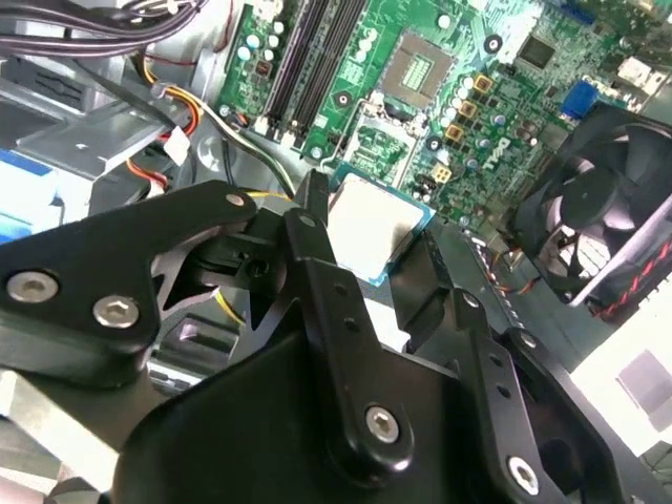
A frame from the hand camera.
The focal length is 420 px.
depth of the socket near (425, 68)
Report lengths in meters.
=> about 0.280 m
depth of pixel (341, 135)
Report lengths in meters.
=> about 0.306 m
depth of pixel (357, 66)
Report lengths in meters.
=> about 0.283 m
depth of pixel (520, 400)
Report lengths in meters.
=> about 0.084 m
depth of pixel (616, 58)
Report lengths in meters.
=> about 0.271 m
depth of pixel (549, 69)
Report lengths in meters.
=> about 0.282 m
